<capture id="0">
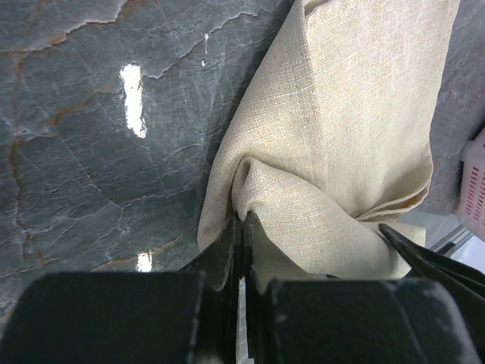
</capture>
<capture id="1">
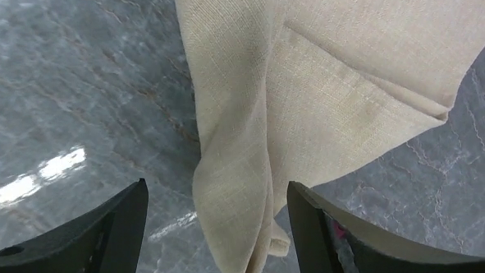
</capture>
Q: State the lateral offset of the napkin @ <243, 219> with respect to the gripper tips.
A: 1.3 cm to the right, roughly.
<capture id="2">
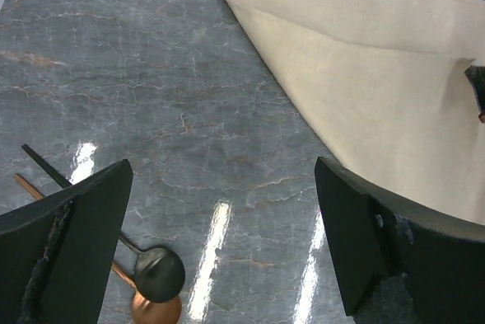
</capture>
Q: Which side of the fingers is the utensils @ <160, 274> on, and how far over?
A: I'd say 6.4 cm to the left.
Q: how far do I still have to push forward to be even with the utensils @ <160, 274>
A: 1.0 cm in the pointing direction.
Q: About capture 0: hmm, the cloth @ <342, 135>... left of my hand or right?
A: I'd say right.
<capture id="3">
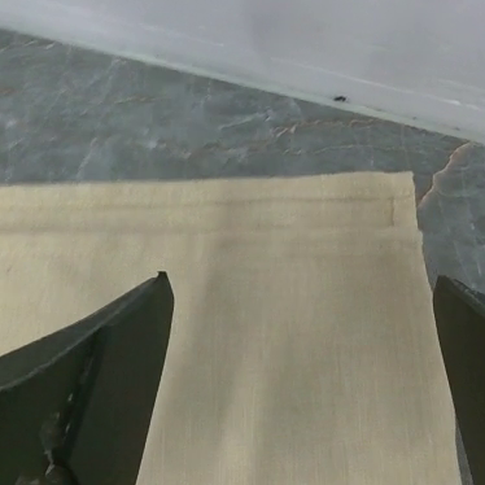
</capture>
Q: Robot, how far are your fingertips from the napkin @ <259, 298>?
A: 5.0 cm from the fingertips.
